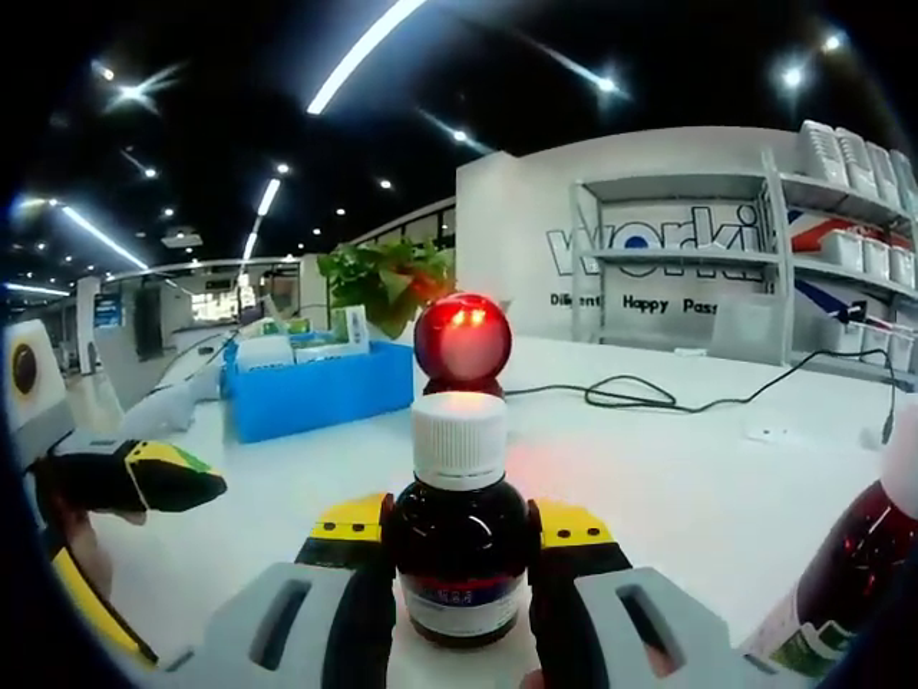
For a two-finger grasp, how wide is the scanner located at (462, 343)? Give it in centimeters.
approximately 9 cm

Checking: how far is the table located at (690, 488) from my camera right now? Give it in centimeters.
approximately 17 cm

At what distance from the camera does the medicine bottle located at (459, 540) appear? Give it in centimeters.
approximately 7 cm

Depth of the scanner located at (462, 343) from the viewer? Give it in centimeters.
approximately 26 cm

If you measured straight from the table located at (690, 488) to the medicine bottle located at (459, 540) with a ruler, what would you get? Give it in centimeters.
approximately 20 cm

